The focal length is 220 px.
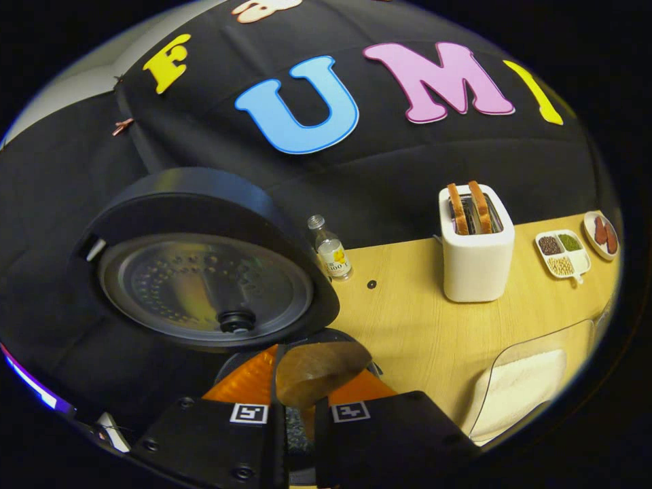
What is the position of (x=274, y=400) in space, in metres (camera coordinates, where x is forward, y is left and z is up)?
(0.073, 0.020, -0.081)

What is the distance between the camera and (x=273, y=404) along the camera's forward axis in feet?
0.23

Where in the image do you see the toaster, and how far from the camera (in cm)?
(477, 252), 27.6 cm

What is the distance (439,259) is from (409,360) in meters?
0.29

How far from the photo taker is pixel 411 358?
12.15 inches

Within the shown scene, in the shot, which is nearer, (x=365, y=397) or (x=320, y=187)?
(x=365, y=397)

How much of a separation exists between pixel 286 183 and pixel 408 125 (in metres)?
0.39

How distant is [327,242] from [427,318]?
29.9 cm

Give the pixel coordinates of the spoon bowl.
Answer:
(316,373)

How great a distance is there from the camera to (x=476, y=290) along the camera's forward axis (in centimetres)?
31.8

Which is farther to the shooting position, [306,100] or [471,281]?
[306,100]

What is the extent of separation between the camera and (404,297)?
0.44m

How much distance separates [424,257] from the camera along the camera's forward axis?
1.696ft

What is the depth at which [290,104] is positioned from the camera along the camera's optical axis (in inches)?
17.53

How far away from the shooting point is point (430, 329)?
347mm

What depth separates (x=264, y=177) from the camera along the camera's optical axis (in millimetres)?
593

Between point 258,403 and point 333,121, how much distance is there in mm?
585

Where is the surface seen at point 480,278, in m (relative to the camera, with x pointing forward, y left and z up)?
(0.298, -0.269, -0.061)

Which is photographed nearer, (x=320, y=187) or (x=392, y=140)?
(x=392, y=140)
